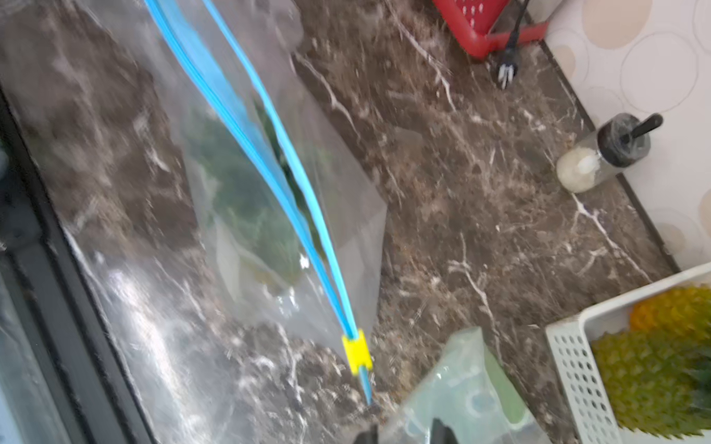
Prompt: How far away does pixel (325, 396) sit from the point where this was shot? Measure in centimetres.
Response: 39.5 cm

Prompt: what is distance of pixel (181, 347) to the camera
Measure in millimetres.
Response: 397 mm

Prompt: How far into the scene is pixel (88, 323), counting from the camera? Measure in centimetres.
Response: 39.7 cm

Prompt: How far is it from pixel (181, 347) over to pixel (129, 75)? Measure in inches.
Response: 12.2 in

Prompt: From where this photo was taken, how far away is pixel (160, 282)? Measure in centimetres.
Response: 41.4 cm

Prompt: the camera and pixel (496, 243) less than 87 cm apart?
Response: yes

